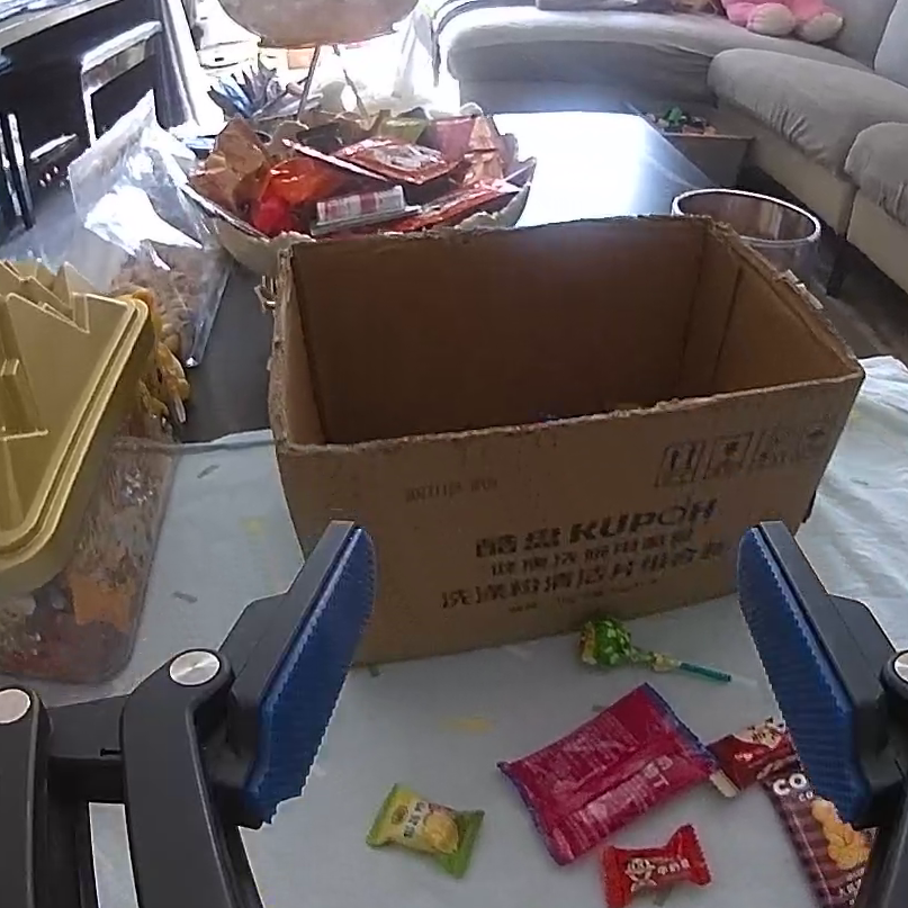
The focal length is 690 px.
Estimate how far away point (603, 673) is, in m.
0.308
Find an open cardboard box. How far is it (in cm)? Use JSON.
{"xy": [564, 490], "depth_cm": 25.2}
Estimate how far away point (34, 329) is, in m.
0.263
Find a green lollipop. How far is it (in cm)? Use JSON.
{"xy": [608, 645], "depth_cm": 30.0}
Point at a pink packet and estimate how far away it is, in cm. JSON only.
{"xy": [608, 762], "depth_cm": 25.4}
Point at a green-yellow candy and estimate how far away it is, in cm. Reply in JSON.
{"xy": [425, 827], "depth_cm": 22.6}
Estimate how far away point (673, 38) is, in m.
1.791
